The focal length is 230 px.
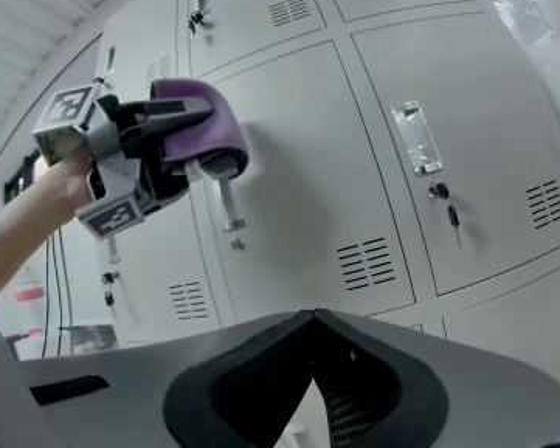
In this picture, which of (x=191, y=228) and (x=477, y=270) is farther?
(x=191, y=228)

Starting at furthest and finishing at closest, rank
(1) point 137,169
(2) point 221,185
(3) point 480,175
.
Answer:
(2) point 221,185 > (3) point 480,175 > (1) point 137,169

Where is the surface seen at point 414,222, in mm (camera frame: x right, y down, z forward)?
(175, 1, 275)

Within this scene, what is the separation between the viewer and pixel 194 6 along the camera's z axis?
382 mm

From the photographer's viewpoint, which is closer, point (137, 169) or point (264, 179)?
point (137, 169)

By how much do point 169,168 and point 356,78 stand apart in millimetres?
281

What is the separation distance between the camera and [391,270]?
286mm

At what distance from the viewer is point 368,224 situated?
29.4 cm

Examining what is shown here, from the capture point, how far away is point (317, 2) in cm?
30.4

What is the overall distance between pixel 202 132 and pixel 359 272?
0.850 feet

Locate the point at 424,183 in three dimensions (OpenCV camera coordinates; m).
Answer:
(0.189, -0.051, 0.269)

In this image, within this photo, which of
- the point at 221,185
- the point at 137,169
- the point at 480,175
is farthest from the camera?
the point at 221,185

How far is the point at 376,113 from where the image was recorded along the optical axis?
285 mm

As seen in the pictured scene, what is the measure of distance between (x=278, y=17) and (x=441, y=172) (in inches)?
14.96

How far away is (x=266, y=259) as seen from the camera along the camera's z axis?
0.34 metres

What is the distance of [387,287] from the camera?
288 millimetres

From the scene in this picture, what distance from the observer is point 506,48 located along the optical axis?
21.1 cm

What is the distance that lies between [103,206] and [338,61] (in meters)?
0.36

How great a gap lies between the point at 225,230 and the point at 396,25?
1.400ft

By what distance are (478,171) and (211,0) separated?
60.1cm

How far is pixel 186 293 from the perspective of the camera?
37.9 cm

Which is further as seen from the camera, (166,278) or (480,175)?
(166,278)

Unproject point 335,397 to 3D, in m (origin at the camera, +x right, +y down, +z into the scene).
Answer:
(0.022, 0.077, 0.090)
